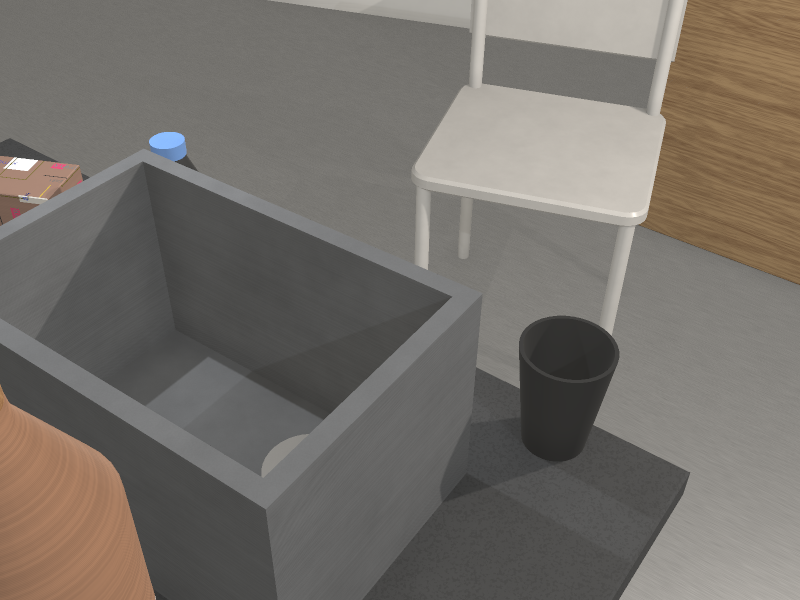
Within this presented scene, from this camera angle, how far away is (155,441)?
45.7 centimetres

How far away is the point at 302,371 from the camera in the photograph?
0.69m

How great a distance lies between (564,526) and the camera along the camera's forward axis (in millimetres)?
624

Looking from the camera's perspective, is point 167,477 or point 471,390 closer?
point 167,477

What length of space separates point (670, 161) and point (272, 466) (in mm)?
1795

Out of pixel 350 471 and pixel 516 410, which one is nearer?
pixel 350 471

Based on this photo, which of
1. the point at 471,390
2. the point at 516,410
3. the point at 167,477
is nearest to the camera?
the point at 167,477

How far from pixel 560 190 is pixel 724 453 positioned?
617mm

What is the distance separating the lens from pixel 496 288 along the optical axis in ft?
7.02

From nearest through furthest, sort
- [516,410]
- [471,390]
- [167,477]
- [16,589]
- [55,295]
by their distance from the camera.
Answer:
1. [16,589]
2. [167,477]
3. [471,390]
4. [55,295]
5. [516,410]

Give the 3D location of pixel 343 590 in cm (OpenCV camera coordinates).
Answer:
(-3.4, 17.7, 54.5)

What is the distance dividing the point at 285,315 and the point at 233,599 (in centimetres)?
22.2

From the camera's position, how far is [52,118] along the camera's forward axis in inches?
108.82

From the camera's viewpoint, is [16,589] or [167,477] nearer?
[16,589]

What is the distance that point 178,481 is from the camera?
0.47 m

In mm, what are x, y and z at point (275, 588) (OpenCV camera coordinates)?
(-65, 150, 467)

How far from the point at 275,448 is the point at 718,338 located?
1584 mm

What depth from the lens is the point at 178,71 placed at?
3028mm

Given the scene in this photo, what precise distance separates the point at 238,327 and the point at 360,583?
0.24 metres

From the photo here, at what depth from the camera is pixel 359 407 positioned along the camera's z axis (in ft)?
1.56

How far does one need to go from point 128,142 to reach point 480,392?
2.19 m

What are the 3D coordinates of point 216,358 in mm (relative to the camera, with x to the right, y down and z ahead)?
(-153, 49, 747)

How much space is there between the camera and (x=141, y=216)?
0.69 metres
